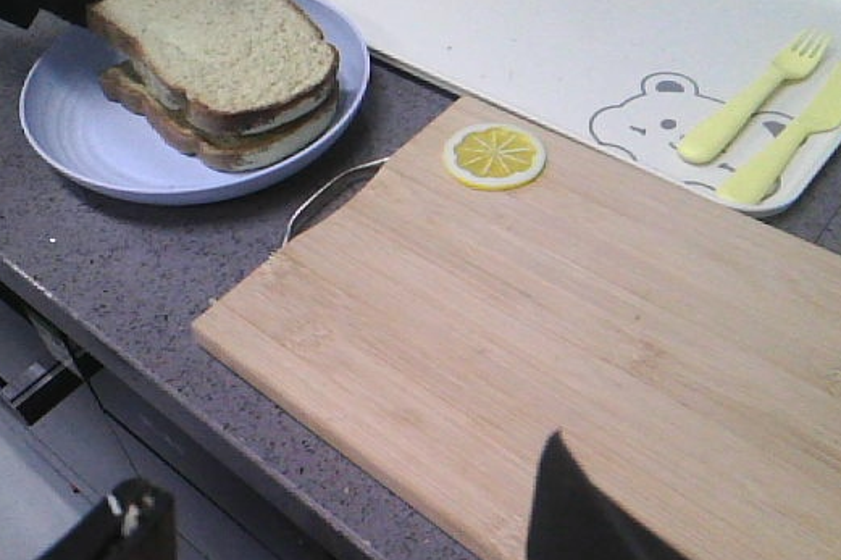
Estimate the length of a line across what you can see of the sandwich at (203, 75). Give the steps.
Actual span ≈ 14.2 cm
Edges: (122, 104), (321, 34)
Span in the image = √((321 − 122)² + (104 − 34)²) = 211 px
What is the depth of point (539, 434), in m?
0.35
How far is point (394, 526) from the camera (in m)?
0.34
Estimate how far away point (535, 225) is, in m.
0.43
